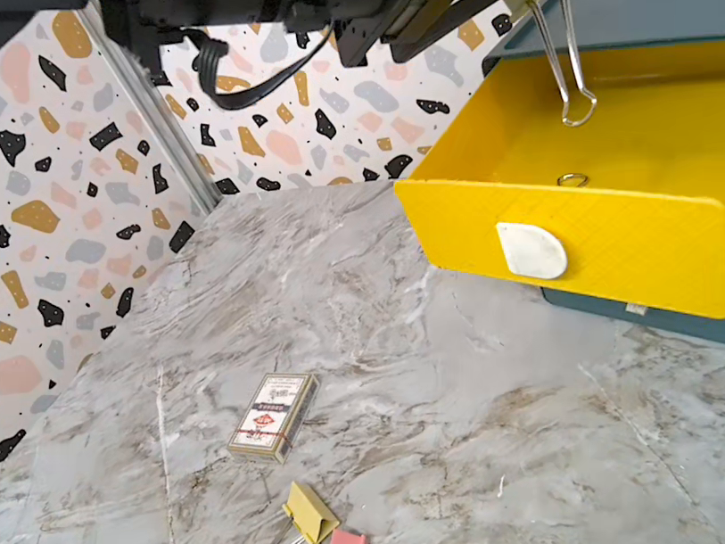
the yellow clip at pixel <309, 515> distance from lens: 0.463 m.
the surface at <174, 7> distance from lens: 0.225 m.
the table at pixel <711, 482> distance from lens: 0.377 m.
